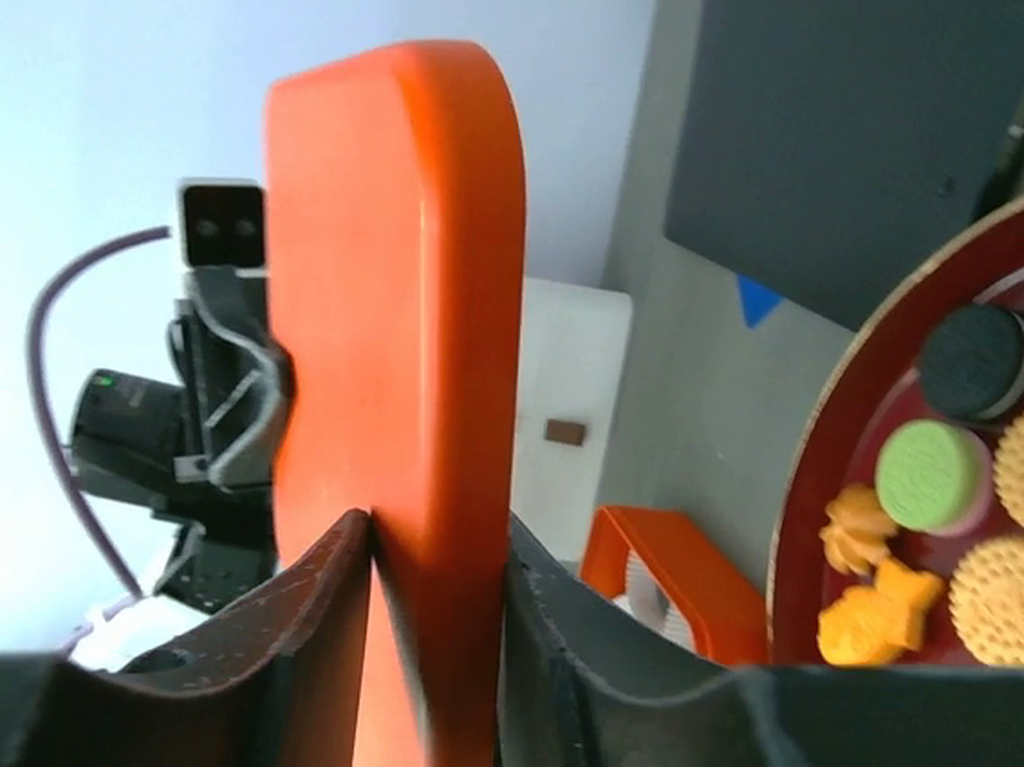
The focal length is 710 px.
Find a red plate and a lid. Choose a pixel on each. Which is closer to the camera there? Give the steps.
Red plate: pixel (869, 399), depth ≈ 32.8 cm
Lid: pixel (974, 354), depth ≈ 26.8 cm
Depths: 26.8 < 32.8
Closer to the camera: lid
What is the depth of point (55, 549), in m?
0.859
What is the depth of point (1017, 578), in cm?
24.0
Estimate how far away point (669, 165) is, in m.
0.619
